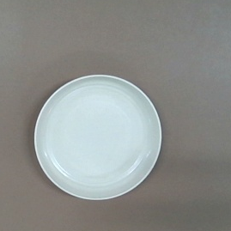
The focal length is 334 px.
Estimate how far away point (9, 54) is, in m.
0.511
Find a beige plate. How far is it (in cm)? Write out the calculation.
Location: (98, 138)
Endpoints: (34, 137), (161, 137)
Size in pixels = 161 - 34 = 127 px
Physical size: about 20.0 cm
Depth = focal length * physical size / size in pixels = 334 * 20.0 / 127 = 52.6 cm
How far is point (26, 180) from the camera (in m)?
0.558
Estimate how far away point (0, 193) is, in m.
0.563
